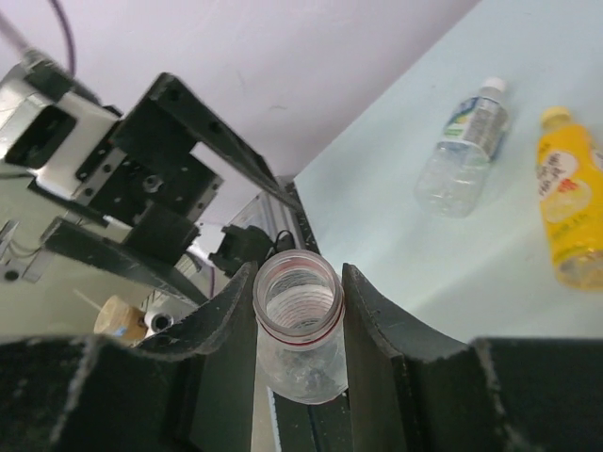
Does the surface at <405, 99> sit beyond the 30 cm mark from the camera? (Y/N)
Y

Compare the surface at <146, 141> with the surface at <249, 128>: which one is closer to the camera?
The surface at <146, 141>

Depth-wise, which is further back, the surface at <18, 271> or the surface at <307, 311>?
The surface at <18, 271>

